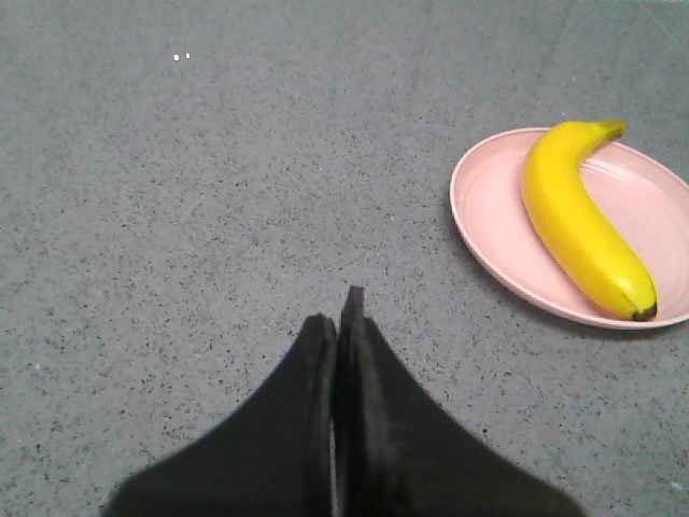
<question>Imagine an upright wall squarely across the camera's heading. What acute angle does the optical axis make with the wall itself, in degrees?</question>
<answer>40</answer>
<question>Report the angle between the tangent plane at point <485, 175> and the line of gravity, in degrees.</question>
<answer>58</answer>
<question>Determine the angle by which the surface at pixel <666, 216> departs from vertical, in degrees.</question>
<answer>73</answer>
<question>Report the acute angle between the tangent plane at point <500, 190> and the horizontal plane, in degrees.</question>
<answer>11</answer>
